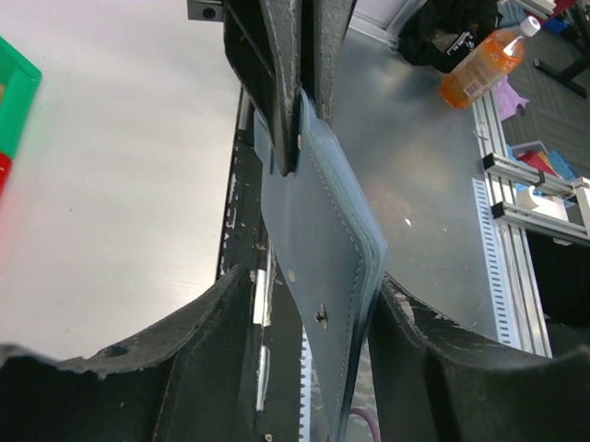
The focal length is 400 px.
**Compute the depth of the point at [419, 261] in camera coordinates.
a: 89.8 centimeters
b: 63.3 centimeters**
b

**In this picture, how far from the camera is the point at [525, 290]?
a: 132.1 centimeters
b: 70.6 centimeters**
b

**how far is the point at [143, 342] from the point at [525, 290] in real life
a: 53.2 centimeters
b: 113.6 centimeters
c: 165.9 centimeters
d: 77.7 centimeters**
d

